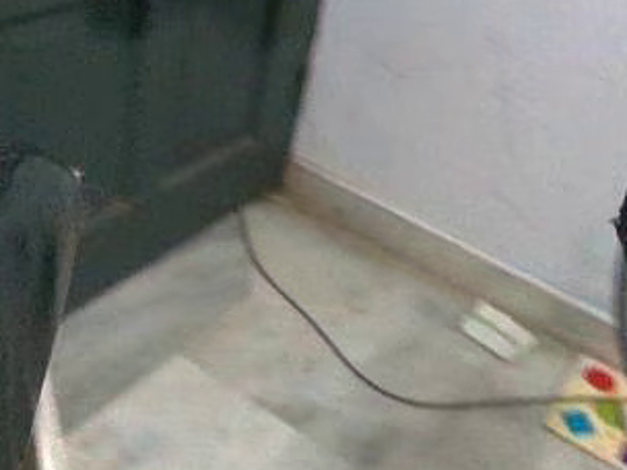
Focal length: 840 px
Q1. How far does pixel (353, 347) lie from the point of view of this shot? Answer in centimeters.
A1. around 128.6 cm

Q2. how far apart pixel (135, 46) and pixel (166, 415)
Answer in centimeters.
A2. around 48.6 cm

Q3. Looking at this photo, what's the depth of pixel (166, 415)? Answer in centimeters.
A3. around 111.6 cm

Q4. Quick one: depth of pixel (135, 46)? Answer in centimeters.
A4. around 107.8 cm

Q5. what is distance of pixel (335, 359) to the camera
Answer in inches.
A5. around 49.6 in

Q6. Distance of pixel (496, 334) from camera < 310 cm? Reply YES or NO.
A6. YES

